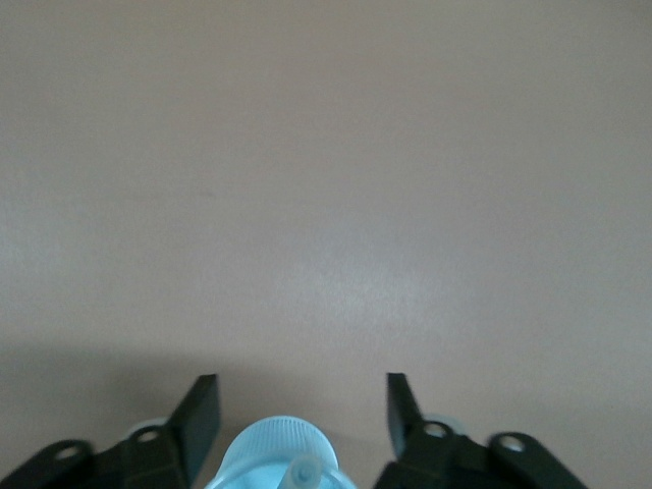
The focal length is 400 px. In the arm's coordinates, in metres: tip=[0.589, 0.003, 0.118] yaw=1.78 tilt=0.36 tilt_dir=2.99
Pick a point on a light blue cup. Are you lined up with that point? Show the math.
Light blue cup: at (279, 458)
Going straight down, the gripper lands at: (289, 368)
Offset right in the picture ≈ -0.007 m
Offset up in the picture ≈ -0.042 m
Picture right, in the arm's axes = (cos(yaw), sin(yaw)) = (cos(1.78), sin(1.78)) = (-0.208, 0.978)
Picture up, in the arm's axes = (-sin(yaw), cos(yaw)) = (-0.978, -0.208)
Move = offset right × picture right + offset up × picture up = -0.007 × (-0.208, 0.978) + (-0.042) × (-0.978, -0.208) = (0.043, 0.002) m
New position = tip + move = (0.589, 0.003) + (0.043, 0.002) = (0.632, 0.005) m
Length of the move = √(0.043² + 0.002²) = 0.043 m
Lined up (within 0.02 m)? 0.043 ≥ 0.02, so no
